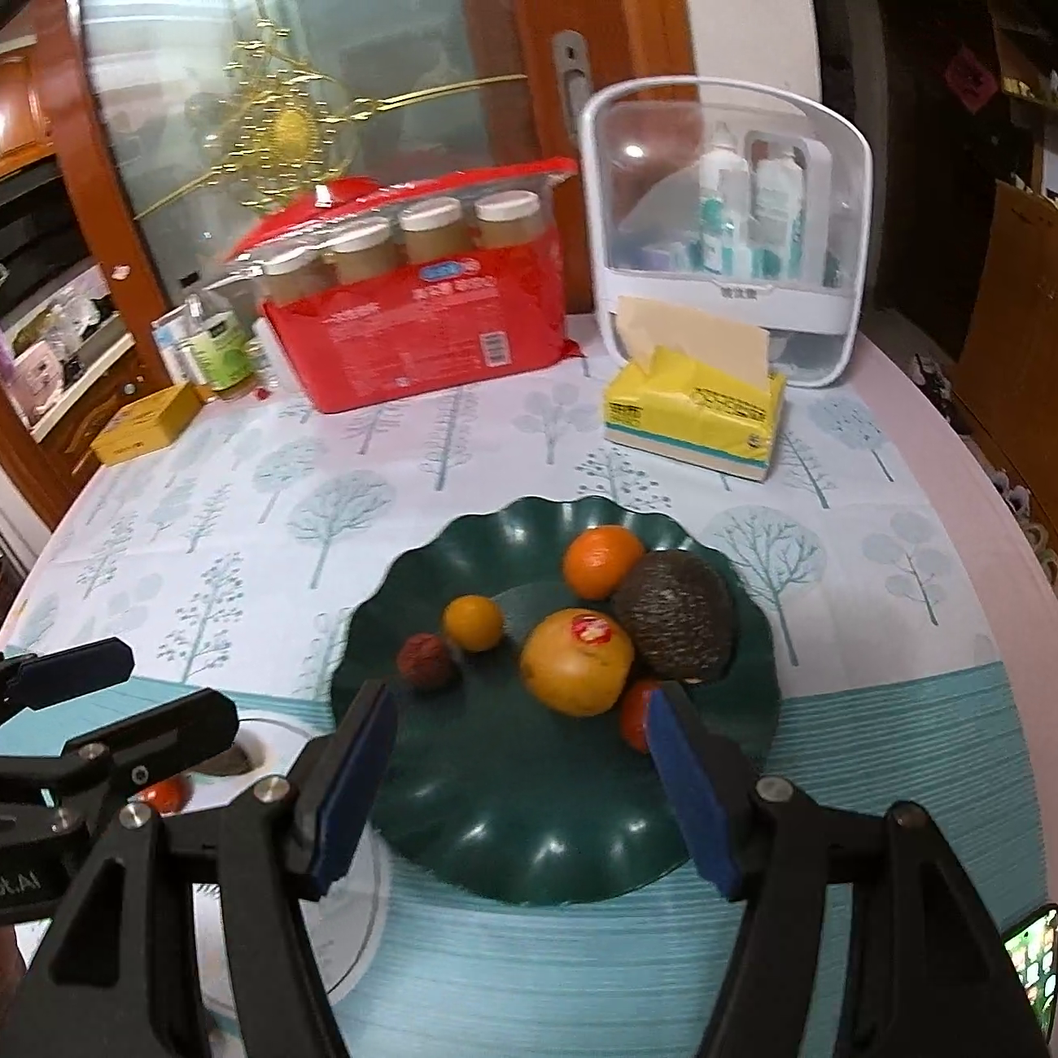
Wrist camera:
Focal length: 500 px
[request] A puck slides from the yellow tissue box seen at column 695, row 408 horizontally toward the right border of the image. Will it go over the image's central vertical line?
(A) no
(B) yes
[reply] A
[request] If the small yellow-orange fruit seen at column 473, row 623 stays put and the avocado is nudged sideways toward it, is the avocado nudged right or left?
(A) left
(B) right
[reply] A
[request] Is the avocado's center x pixel coordinate less than the small yellow-orange fruit seen at column 473, row 623's?
(A) yes
(B) no
[reply] B
